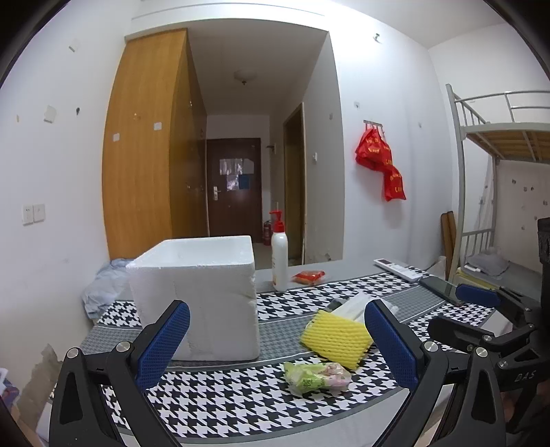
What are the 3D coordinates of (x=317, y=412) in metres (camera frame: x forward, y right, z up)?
(0.188, 0.049, -0.208)

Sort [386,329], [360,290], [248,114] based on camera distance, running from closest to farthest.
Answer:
[386,329] → [360,290] → [248,114]

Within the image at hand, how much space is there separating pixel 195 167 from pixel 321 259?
6.215ft

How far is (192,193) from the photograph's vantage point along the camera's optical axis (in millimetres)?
2276

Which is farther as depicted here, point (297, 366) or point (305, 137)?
point (305, 137)

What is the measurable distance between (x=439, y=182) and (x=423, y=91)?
3.488ft

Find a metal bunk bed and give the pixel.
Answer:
[498, 138]

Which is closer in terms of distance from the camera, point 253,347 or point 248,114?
point 253,347

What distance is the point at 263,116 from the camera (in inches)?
144.85

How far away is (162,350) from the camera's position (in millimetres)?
76

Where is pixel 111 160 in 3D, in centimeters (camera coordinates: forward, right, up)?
(114.3, -123.4, 58.7)

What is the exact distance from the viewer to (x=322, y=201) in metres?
1.890

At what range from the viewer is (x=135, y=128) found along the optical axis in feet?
3.742

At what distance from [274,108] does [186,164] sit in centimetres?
235.1

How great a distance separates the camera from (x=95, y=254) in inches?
42.62

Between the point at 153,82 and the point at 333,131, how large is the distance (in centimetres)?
151.7

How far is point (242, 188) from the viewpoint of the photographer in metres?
3.887

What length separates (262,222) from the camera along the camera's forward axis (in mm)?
4111
